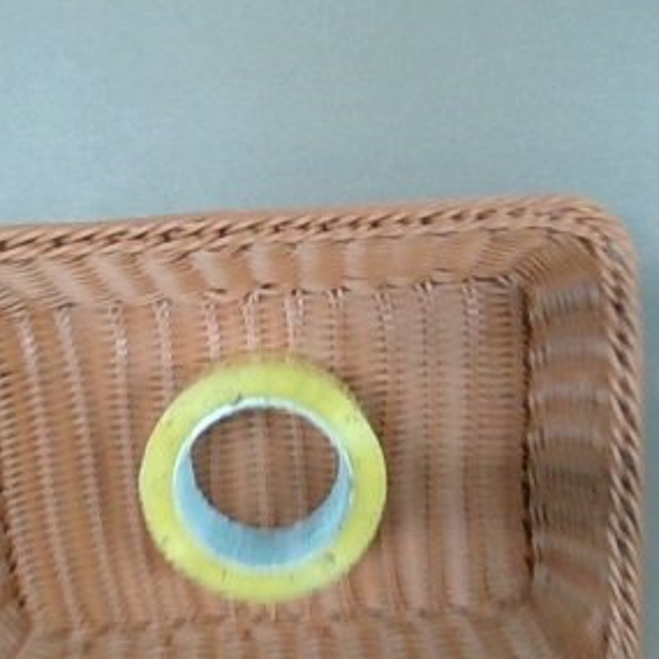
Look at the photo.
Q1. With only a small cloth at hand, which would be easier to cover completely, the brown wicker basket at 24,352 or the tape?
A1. the tape

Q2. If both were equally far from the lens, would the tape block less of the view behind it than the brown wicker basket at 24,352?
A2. yes

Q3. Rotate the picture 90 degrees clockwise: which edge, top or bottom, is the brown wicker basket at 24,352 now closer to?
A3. top

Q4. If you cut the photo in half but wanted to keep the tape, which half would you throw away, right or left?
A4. right

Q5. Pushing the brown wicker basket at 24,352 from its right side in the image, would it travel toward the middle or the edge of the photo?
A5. the edge

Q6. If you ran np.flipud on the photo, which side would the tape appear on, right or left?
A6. left

